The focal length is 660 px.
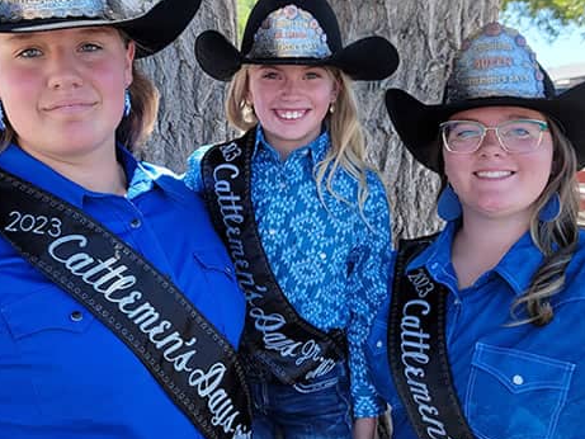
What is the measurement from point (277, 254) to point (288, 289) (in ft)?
0.45

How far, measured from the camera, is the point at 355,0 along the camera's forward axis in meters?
3.25

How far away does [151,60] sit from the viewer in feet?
9.06

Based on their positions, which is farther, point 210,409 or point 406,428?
point 406,428

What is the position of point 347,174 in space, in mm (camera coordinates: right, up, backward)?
(202, 169, -2505)

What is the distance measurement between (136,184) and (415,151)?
998mm

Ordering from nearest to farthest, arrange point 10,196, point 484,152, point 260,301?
1. point 10,196
2. point 484,152
3. point 260,301

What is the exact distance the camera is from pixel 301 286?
7.95ft

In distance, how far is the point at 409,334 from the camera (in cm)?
201

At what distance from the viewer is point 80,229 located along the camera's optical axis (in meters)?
1.66

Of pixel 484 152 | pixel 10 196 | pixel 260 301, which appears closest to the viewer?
pixel 10 196

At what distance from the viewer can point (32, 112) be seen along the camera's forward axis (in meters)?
1.64

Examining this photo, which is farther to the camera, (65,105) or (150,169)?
(150,169)

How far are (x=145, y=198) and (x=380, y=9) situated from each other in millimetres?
1837

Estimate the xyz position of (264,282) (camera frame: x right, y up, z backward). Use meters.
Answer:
(-0.10, -0.23, -2.41)

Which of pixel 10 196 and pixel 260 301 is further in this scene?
pixel 260 301

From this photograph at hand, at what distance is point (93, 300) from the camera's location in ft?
5.14

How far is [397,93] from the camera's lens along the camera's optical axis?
223 cm

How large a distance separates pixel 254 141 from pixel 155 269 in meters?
0.97

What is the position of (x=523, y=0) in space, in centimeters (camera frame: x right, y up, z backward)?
(984, 937, -2891)

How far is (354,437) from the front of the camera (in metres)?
2.53

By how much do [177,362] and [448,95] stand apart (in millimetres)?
1144

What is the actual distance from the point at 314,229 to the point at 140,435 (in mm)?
1107
